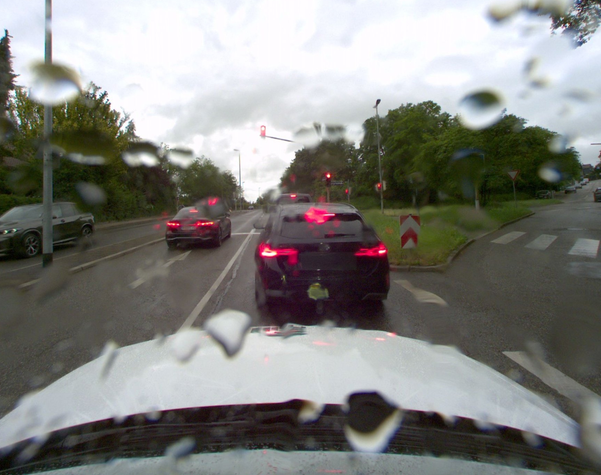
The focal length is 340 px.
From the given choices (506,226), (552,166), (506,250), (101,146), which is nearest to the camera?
(506,250)

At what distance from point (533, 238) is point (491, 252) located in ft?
12.0

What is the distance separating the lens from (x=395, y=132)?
46020 mm

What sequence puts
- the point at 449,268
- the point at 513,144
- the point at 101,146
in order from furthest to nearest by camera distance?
the point at 101,146 > the point at 513,144 > the point at 449,268

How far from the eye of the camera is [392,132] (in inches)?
1900

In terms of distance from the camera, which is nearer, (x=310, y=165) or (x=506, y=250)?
(x=506, y=250)

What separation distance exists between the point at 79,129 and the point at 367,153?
129 ft

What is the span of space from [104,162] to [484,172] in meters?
26.7

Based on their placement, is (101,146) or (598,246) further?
(101,146)

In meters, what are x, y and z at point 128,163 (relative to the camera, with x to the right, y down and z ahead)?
(-14.99, -6.34, 27.53)

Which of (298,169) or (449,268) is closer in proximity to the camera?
(449,268)

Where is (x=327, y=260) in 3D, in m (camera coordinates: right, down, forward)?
(0.31, 0.27, 4.32)

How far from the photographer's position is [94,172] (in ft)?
83.2

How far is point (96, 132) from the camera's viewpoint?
2508cm

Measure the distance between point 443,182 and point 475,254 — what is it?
1255 centimetres

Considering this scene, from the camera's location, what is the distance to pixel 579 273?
6.80m

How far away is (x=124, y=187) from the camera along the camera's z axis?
34227 mm

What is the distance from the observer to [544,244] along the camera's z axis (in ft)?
34.1

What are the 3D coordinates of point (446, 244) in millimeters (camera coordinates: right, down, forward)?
(3747, 129, 9128)

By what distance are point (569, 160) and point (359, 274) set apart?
70.8 m

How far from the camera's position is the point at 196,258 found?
9.20 metres

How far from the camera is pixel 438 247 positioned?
8.59 m

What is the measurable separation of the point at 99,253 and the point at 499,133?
20142 millimetres
